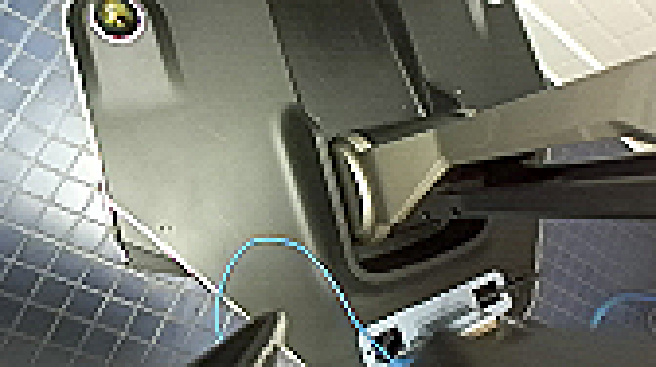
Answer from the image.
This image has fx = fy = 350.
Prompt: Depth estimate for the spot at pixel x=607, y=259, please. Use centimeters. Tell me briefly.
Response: About 104.2 cm from the camera.

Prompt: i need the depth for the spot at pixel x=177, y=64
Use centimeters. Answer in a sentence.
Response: It's roughly 39.3 cm from the lens.

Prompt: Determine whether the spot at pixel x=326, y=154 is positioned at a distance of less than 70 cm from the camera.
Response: yes

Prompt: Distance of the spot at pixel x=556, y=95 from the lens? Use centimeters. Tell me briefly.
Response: Depth: 18.1 cm.

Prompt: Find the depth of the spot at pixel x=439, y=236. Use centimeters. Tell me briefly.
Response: About 47.6 cm from the camera.

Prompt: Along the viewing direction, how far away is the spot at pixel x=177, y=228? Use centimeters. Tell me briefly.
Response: Estimated at 36.3 cm.

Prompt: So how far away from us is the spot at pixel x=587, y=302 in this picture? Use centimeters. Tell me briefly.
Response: Looks like 100.6 cm.

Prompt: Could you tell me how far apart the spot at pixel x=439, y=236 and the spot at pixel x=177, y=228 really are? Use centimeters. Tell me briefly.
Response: Approximately 33.0 cm.

